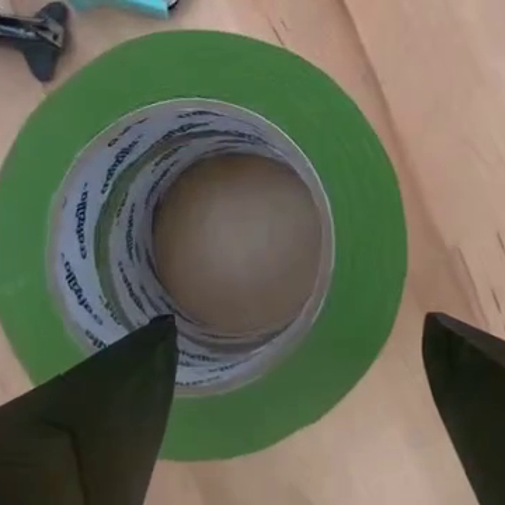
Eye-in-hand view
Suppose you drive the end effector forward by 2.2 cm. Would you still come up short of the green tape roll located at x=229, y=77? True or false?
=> true
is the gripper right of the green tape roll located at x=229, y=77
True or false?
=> true
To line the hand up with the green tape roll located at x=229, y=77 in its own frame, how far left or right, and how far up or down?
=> 2.0 cm to the left, 5.7 cm up
